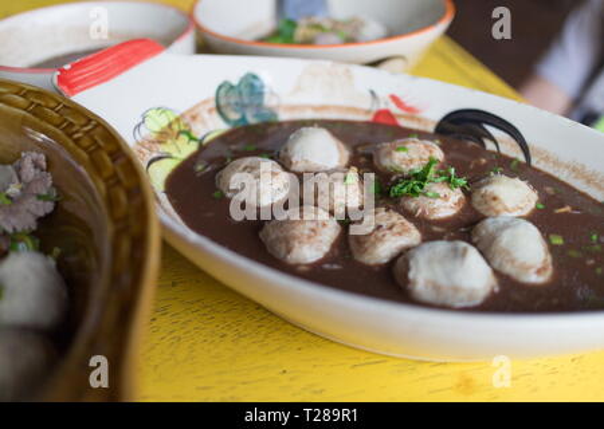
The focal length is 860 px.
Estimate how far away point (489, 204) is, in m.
0.30
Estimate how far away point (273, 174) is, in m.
0.31
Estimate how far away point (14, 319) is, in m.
0.24
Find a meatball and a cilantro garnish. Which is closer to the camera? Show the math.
Meatball: at (446, 274), depth ≈ 26.0 cm
Cilantro garnish: at (427, 178), depth ≈ 30.4 cm
Comparison: 26.0 < 30.4
Answer: meatball
